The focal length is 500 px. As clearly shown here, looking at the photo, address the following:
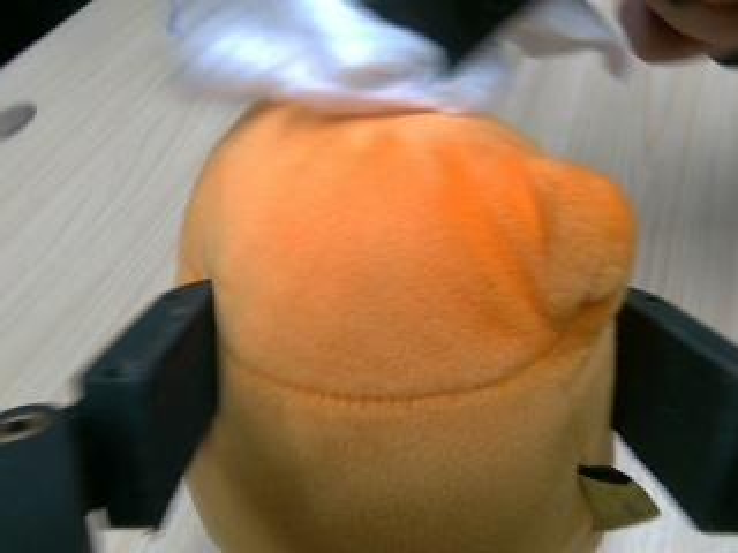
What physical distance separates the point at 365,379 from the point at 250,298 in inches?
0.84

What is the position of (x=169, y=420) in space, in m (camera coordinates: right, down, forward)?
(-0.028, 0.020, 0.069)

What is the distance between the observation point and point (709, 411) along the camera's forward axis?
0.232 ft

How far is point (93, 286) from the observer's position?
26.0cm

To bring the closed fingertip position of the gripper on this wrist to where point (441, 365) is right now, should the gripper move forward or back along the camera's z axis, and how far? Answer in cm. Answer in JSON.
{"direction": "back", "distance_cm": 4.4}

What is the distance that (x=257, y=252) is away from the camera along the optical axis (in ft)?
0.247

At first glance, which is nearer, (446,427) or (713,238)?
(446,427)

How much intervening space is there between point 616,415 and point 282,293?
64 mm

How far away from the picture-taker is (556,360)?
0.073 metres

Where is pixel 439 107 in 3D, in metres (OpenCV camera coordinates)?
(0.014, -0.033, 0.099)

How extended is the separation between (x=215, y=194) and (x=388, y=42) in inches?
1.70

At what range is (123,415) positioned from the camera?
62 mm

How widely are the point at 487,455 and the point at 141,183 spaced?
294 millimetres

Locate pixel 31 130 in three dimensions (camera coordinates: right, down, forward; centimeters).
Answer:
(-25.5, -11.0, 36.9)

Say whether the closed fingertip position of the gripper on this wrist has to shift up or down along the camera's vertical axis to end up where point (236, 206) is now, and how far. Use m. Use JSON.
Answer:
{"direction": "up", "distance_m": 0.019}

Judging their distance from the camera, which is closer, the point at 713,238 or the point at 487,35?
the point at 487,35

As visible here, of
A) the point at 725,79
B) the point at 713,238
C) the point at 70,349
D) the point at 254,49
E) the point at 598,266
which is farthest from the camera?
the point at 725,79

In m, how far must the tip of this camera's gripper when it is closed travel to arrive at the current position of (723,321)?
0.150

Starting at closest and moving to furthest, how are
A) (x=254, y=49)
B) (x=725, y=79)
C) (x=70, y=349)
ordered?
(x=254, y=49), (x=70, y=349), (x=725, y=79)

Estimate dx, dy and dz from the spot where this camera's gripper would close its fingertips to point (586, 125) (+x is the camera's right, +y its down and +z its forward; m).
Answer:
(0.109, -0.088, 0.154)

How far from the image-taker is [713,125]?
0.253 meters

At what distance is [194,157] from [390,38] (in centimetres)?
24.8

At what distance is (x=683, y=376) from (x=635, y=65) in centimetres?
27.7

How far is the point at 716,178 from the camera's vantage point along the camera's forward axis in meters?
0.233

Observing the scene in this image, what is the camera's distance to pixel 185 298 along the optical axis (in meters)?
0.081

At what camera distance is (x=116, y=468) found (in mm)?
63

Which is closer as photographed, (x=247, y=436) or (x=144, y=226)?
(x=247, y=436)
